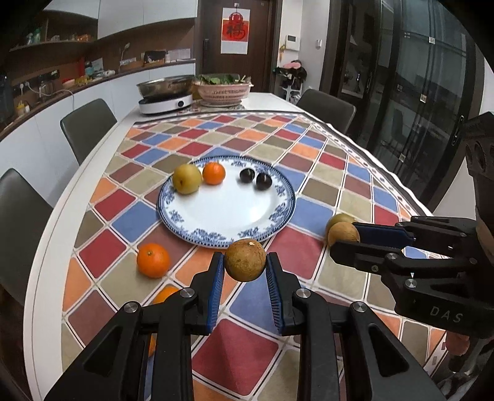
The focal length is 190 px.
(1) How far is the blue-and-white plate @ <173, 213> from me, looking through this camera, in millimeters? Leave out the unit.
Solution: 262
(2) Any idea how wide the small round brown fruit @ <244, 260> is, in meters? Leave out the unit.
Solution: 0.025
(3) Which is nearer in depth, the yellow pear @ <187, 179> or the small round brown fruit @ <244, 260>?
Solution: small round brown fruit
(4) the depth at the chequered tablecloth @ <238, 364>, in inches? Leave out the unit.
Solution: 5.4
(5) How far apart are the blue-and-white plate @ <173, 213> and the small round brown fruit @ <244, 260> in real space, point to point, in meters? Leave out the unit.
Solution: 0.189
